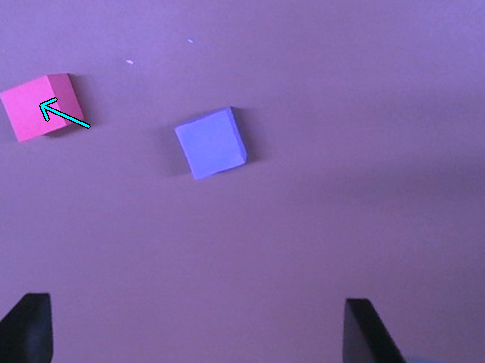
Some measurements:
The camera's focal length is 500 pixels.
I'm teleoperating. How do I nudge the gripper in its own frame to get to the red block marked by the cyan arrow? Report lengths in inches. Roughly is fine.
8 inches to the left; 2 inches up; 15 inches forward
